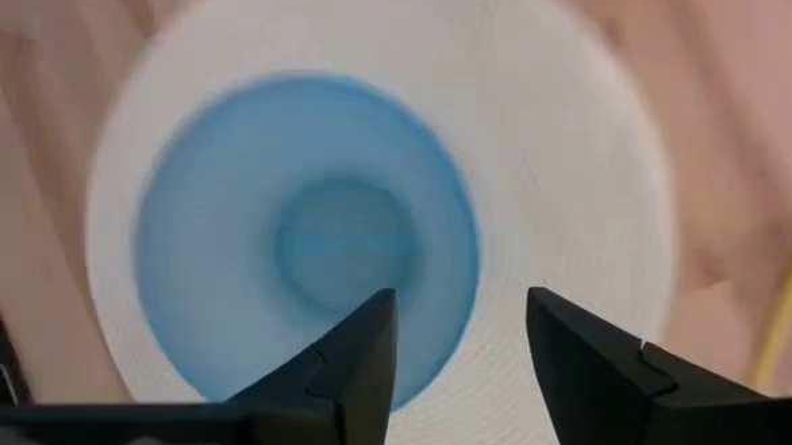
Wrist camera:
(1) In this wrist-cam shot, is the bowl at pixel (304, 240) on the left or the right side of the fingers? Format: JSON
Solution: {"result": "left"}
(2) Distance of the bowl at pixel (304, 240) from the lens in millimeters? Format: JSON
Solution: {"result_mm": 281}
